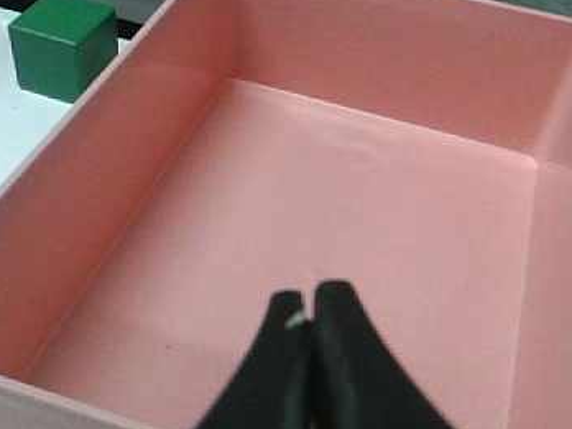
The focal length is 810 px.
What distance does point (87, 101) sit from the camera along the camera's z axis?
1.227ft

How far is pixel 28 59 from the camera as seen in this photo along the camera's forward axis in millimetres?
516

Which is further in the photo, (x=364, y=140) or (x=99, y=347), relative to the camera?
(x=364, y=140)

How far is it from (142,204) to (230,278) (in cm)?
7.1

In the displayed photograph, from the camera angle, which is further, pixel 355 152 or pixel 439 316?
pixel 355 152

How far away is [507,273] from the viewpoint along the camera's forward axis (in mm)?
453

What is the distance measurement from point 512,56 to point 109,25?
25.8 cm

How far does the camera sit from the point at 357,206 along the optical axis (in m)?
0.479

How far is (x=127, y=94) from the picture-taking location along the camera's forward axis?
0.411 m

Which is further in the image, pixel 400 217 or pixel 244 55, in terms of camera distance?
pixel 244 55

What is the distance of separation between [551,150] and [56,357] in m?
0.304

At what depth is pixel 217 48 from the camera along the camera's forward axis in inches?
20.45

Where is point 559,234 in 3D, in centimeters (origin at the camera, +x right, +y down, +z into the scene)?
(13.7, 1.0, 40.6)

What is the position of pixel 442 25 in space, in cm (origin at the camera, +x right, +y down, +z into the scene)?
(9.5, -11.4, 48.0)

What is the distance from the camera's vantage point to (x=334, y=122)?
531 millimetres

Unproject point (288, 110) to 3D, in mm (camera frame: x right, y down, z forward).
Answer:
(2, -69, 534)

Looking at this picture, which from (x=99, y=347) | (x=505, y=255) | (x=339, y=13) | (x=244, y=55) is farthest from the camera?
(x=244, y=55)

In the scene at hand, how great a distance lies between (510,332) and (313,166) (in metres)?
0.152

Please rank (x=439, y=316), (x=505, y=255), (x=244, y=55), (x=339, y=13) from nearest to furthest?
(x=439, y=316), (x=505, y=255), (x=339, y=13), (x=244, y=55)

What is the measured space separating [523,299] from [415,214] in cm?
7.8

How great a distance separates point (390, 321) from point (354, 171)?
0.365ft

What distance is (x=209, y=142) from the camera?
50.6cm

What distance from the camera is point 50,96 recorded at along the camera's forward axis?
0.531m
